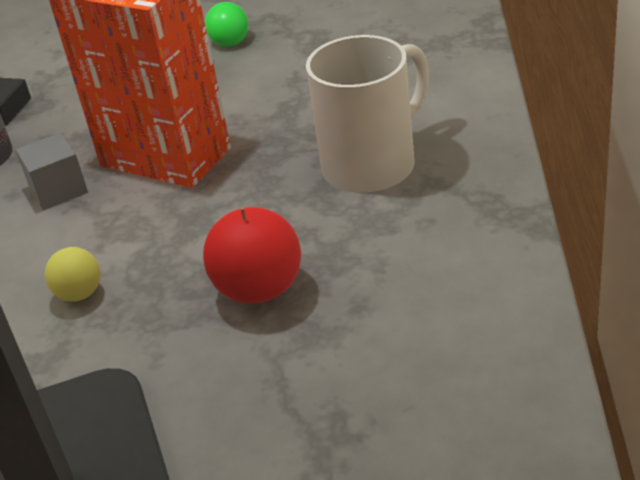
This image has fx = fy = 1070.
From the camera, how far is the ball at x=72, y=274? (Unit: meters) 0.76
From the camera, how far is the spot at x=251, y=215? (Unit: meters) 0.74
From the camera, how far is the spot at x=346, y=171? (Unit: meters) 0.84
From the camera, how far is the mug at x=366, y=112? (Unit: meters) 0.80
